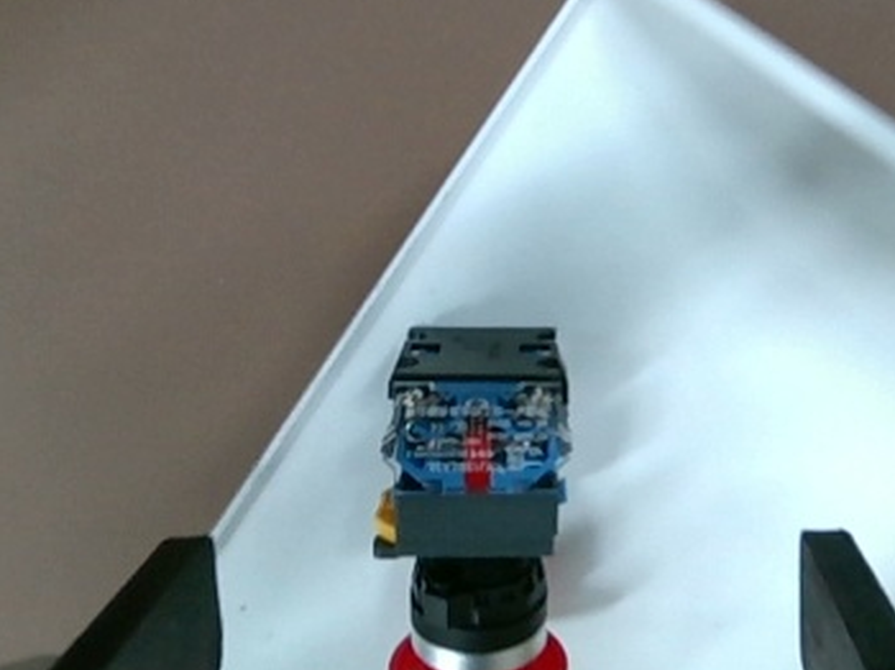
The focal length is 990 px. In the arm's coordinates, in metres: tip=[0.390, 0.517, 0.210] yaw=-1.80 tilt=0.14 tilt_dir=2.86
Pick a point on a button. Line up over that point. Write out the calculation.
Button: pixel (479, 507)
Going straight down, the gripper lands at: (516, 463)
Error right in the image ≈ -0.008 m
Error up in the image ≈ -0.009 m
Image right, in the arm's axes = (cos(yaw), sin(yaw)) = (cos(-1.80), sin(-1.80)) = (-0.227, -0.974)
Image up, in the arm's axes = (-sin(yaw), cos(yaw)) = (0.974, -0.227)
Move = error right × image right + error up × image up = -0.008 × (-0.227, -0.974) + (-0.009) × (0.974, -0.227) = (-0.007, 0.010) m
Goal = tip + move = (0.390, 0.517) + (-0.007, 0.010) = (0.383, 0.527) m
Distance to move = √((-0.007)² + 0.010²) = 0.012 m
Lined up to begin with (within 0.02 m)? 0.012 < 0.02, so yes
